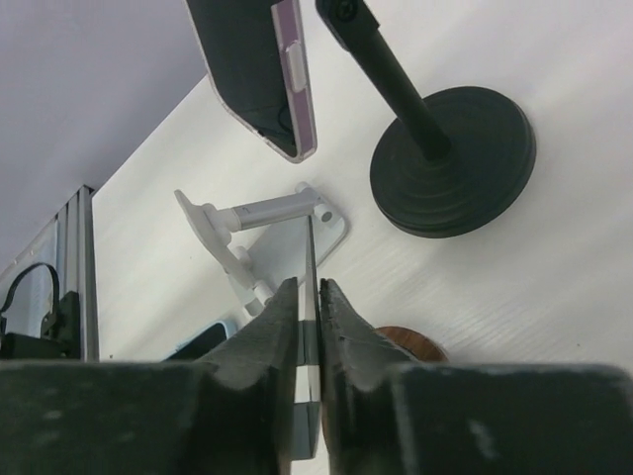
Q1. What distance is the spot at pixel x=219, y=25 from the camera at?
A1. approximately 17.2 centimeters

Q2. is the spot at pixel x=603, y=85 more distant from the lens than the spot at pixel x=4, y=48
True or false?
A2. false

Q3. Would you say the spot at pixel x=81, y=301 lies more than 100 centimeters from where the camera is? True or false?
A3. false

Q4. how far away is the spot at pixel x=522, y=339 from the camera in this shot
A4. approximately 22.8 centimeters

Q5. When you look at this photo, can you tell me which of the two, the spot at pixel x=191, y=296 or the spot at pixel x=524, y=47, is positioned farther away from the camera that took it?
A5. the spot at pixel x=191, y=296

